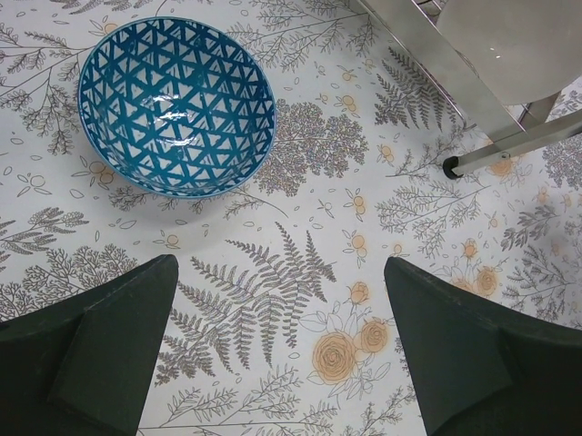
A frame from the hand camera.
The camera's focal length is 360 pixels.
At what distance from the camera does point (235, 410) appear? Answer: 0.26m
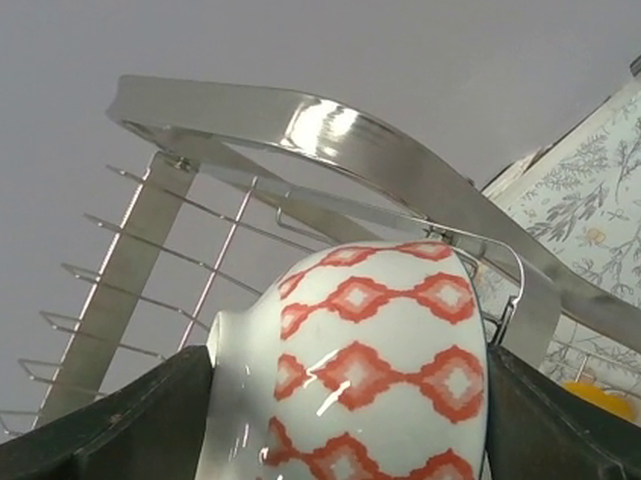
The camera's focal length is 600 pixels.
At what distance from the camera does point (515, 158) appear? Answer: 0.63m
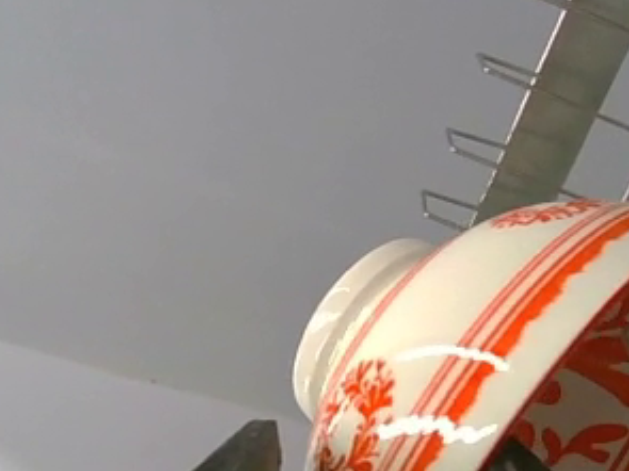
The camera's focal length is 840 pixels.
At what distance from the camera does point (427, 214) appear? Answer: 0.67m
